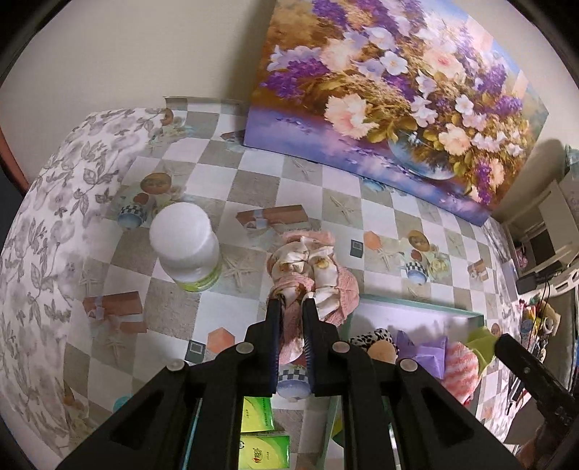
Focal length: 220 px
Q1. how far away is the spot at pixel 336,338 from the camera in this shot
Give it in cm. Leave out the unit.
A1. 8.9

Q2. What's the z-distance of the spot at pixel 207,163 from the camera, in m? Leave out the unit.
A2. 0.307

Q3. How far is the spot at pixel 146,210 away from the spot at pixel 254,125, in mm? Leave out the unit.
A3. 205

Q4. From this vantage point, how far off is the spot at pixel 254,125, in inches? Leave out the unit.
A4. 12.1

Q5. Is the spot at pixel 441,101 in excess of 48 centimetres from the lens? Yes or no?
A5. No.

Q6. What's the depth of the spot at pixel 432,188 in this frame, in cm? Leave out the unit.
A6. 35.9

